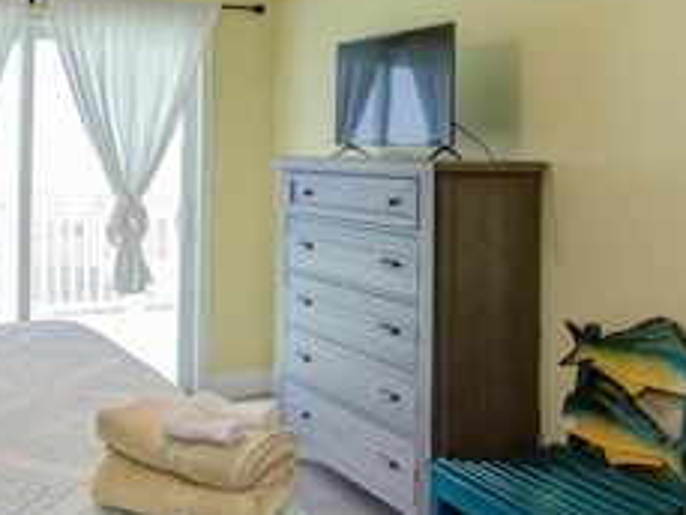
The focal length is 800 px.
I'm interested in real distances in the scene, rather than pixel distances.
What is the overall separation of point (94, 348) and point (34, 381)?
0.37m

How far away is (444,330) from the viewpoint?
2.97 metres

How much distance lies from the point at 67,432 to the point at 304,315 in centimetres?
173

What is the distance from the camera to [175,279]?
15.0 ft

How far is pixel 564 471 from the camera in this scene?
279 centimetres

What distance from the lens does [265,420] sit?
1707 mm

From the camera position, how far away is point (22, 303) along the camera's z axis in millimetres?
4026

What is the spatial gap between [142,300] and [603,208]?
104 inches

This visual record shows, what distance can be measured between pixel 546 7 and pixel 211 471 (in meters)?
2.21

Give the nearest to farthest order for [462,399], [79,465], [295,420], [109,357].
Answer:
1. [79,465]
2. [109,357]
3. [462,399]
4. [295,420]

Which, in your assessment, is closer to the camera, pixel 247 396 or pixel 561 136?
pixel 561 136

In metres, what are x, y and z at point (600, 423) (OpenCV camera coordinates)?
(0.76, 0.50, 2.86)

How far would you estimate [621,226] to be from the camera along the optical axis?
9.51ft

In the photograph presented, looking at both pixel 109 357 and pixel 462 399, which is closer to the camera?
pixel 109 357

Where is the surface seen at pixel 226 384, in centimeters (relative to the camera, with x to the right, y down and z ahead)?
(-70, 71, 465)

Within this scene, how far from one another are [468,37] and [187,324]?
2.25 metres

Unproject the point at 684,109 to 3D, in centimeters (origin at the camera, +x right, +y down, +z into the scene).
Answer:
(100, -47, 267)

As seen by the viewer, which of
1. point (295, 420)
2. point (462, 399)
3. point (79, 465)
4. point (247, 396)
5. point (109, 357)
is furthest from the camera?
point (247, 396)

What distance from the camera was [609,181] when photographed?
2915 mm

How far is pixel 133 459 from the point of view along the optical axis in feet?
5.28

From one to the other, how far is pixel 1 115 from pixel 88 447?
2.60 meters

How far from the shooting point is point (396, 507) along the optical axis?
3187 mm

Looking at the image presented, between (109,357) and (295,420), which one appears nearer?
(109,357)
